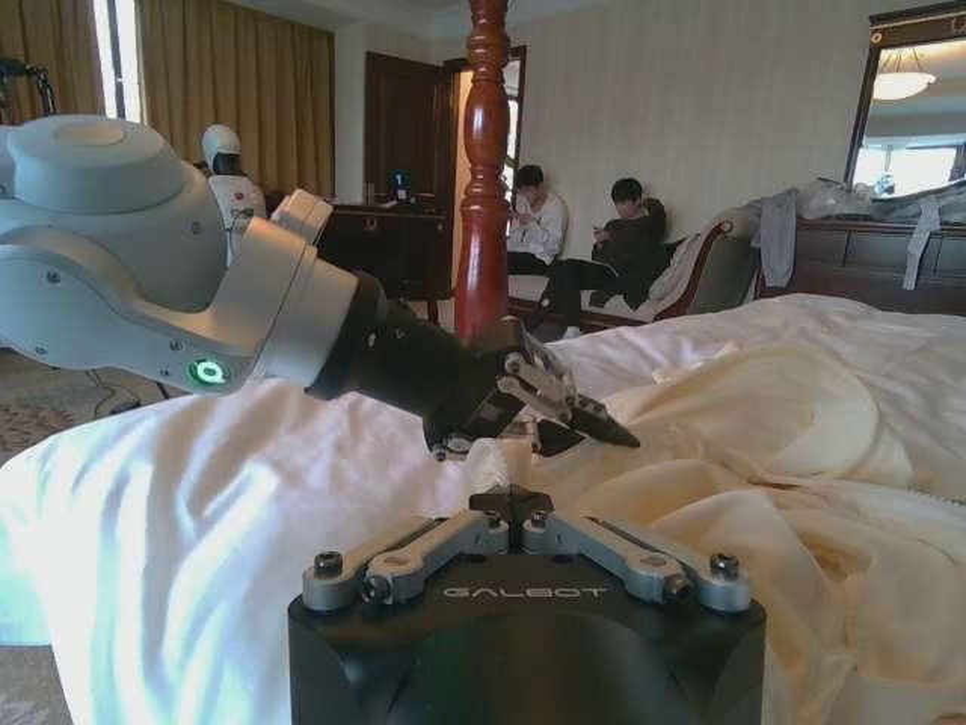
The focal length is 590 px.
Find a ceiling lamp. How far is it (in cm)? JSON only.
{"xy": [897, 83], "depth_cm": 294.4}
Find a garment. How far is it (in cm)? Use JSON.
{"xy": [538, 237], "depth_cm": 442.5}
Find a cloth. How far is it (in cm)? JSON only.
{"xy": [162, 527], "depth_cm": 37.5}
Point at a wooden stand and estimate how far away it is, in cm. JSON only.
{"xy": [480, 286], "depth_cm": 103.2}
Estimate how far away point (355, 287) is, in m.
0.296
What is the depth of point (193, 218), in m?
0.258
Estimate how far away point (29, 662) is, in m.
1.136
